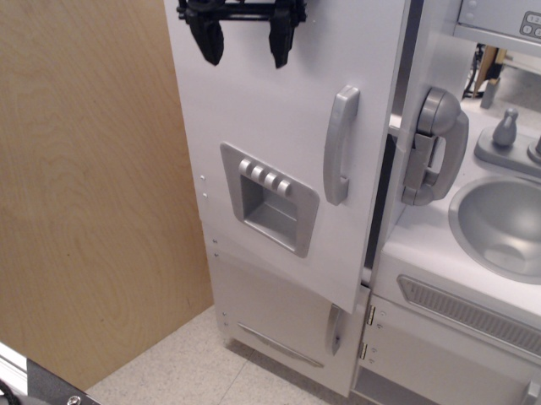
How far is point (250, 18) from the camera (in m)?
0.391
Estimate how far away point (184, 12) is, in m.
0.398
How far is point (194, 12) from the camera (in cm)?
38.6
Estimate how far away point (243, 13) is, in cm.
38.8
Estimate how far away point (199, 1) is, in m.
0.387
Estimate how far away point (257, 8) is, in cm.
38.6
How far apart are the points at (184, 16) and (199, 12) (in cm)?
2.0
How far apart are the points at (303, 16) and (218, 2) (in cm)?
6.7
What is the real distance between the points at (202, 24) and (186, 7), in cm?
1.9
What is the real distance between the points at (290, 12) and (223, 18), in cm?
5.4
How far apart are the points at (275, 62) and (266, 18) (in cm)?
3.6
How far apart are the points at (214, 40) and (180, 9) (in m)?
0.035
